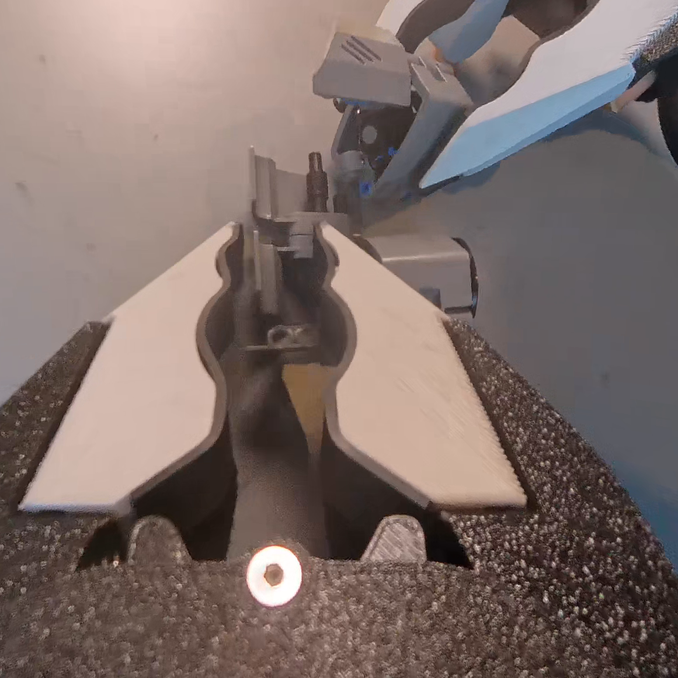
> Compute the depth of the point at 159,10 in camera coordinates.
The depth of the point at 159,10 is 15.3 cm.
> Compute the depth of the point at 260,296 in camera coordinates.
The depth of the point at 260,296 is 13.8 cm.
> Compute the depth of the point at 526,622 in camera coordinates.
The depth of the point at 526,622 is 5.6 cm.
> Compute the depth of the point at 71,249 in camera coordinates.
The depth of the point at 71,249 is 13.3 cm.
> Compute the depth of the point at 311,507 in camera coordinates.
The depth of the point at 311,507 is 15.7 cm.
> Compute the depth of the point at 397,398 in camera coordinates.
The depth of the point at 397,398 is 8.2 cm.
